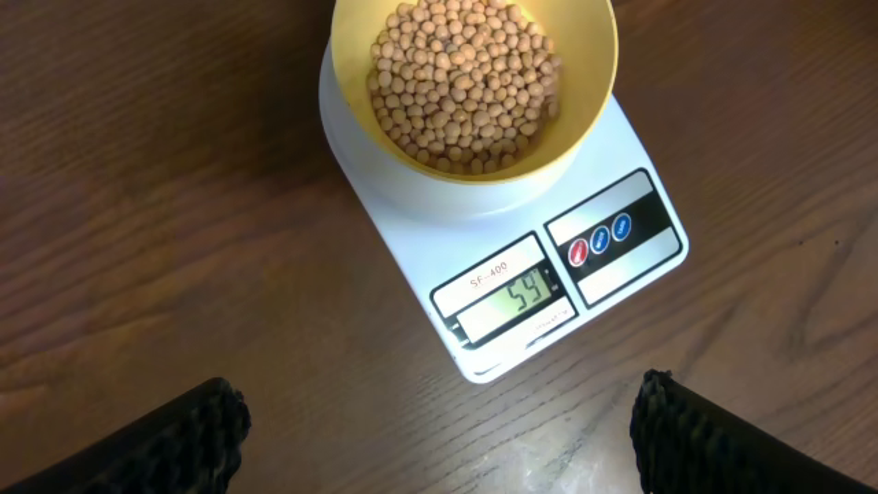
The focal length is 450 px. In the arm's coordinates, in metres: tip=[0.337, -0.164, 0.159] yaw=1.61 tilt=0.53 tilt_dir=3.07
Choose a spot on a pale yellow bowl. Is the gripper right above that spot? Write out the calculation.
Pale yellow bowl: pixel (578, 21)
Going straight down, the gripper lands at: (421, 327)
Gap right in the picture ≈ 0.067 m
Gap up in the picture ≈ 0.144 m
Picture right, in the arm's axes = (cos(yaw), sin(yaw)) = (cos(1.61), sin(1.61)) = (-0.039, 0.999)
Picture up, in the arm's axes = (-sin(yaw), cos(yaw)) = (-0.999, -0.039)
Move = gap right · picture right + gap up · picture up = 0.067 · (-0.039, 0.999) + 0.144 · (-0.999, -0.039) = (-0.146, 0.061) m
New position = tip + move = (0.337, -0.164) + (-0.146, 0.061) = (0.191, -0.103) m
Distance to move = √((-0.146)² + 0.061²) = 0.158 m
Lined up (within 0.02 m)? 0.158 ≥ 0.02, so no
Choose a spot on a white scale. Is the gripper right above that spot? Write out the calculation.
White scale: pixel (516, 273)
Going straight down, the gripper lands at: (421, 327)
Gap right in the picture ≈ 0.050 m
Gap up in the picture ≈ 0.031 m
Picture right, in the arm's axes = (cos(yaw), sin(yaw)) = (cos(1.61), sin(1.61)) = (-0.039, 0.999)
Picture up, in the arm's axes = (-sin(yaw), cos(yaw)) = (-0.999, -0.039)
Move = gap right · picture right + gap up · picture up = 0.050 · (-0.039, 0.999) + 0.031 · (-0.999, -0.039) = (-0.033, 0.049) m
New position = tip + move = (0.337, -0.164) + (-0.033, 0.049) = (0.304, -0.115) m
Distance to move = √((-0.033)² + 0.049²) = 0.059 m
Lined up (within 0.02 m)? 0.059 ≥ 0.02, so no
